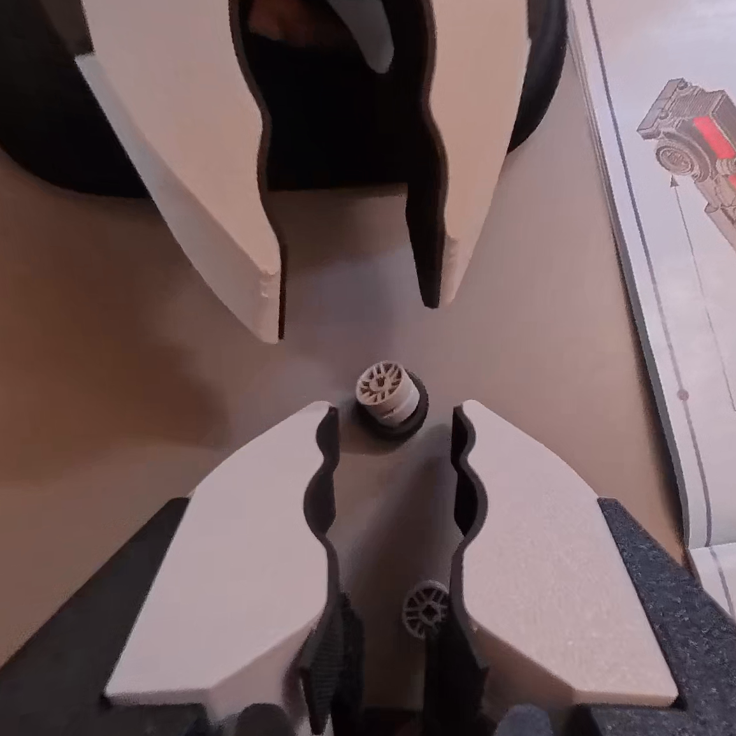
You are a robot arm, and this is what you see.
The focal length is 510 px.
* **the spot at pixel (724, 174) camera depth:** 166 millimetres
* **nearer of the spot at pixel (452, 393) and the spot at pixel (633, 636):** the spot at pixel (633, 636)
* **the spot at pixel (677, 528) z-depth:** 139 millimetres
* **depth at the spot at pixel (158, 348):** 163 millimetres
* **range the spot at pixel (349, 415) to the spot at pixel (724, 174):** 141 millimetres
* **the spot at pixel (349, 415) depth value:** 154 millimetres
